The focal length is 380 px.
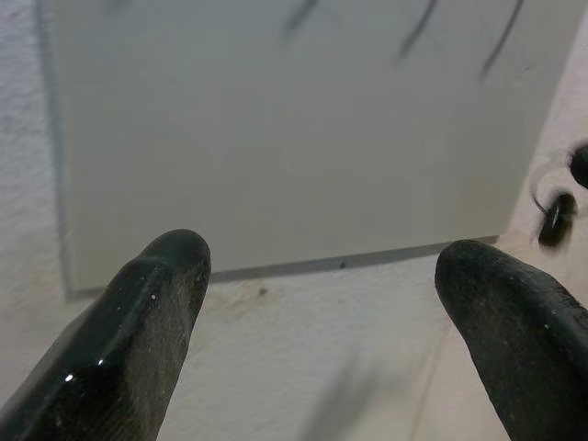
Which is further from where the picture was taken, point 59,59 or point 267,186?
point 267,186

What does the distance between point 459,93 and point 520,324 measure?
0.643 feet

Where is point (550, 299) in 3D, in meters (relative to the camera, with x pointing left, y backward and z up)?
(-0.046, -0.068, -0.015)

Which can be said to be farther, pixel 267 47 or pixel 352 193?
pixel 352 193

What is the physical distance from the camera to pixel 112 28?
0.139 m

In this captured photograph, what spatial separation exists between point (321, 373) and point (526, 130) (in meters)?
0.240

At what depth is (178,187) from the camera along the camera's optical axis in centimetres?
17.3

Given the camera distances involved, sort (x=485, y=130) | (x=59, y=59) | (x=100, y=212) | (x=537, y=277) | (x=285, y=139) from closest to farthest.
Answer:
(x=537, y=277), (x=59, y=59), (x=100, y=212), (x=285, y=139), (x=485, y=130)

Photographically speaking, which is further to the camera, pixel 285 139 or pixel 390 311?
pixel 390 311

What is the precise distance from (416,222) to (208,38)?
0.177 m

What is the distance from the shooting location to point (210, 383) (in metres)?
0.233

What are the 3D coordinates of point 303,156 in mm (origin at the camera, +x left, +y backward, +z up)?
(-3, -196, 33)

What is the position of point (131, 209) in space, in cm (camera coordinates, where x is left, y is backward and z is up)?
(7.5, -16.8, 0.5)

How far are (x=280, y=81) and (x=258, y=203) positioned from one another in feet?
0.201

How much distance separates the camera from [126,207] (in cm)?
16.6

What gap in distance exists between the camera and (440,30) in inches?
8.07

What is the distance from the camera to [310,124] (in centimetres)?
19.0

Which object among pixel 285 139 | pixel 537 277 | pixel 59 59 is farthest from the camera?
pixel 285 139

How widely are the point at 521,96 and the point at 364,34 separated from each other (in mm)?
145

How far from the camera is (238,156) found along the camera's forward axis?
0.180 m

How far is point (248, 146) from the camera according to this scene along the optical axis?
0.180 metres

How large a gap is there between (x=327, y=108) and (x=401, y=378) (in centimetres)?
25.9

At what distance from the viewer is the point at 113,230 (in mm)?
168
